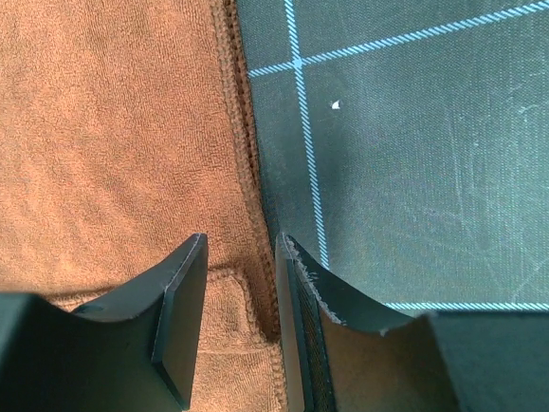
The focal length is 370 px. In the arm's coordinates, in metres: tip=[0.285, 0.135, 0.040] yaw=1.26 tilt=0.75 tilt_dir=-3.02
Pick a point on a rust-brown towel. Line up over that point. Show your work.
Rust-brown towel: at (99, 144)
Where the gripper would land: (262, 229)
Error right in the picture ≈ -0.091 m
Error up in the picture ≈ 0.037 m
Picture right, in the arm's axes = (cos(yaw), sin(yaw)) = (cos(1.26), sin(1.26)) = (0.306, 0.952)
Picture up, in the arm's axes = (-sin(yaw), cos(yaw)) = (-0.952, 0.306)
Move = error right × picture right + error up × picture up = -0.091 × (0.306, 0.952) + 0.037 × (-0.952, 0.306) = (-0.063, -0.075) m
New position = tip + move = (0.285, 0.135) + (-0.063, -0.075) = (0.222, 0.060) m
Length of the move = √((-0.063)² + (-0.075)²) = 0.098 m
Already lined up (within 0.02 m)? 0.098 ≥ 0.02, so no
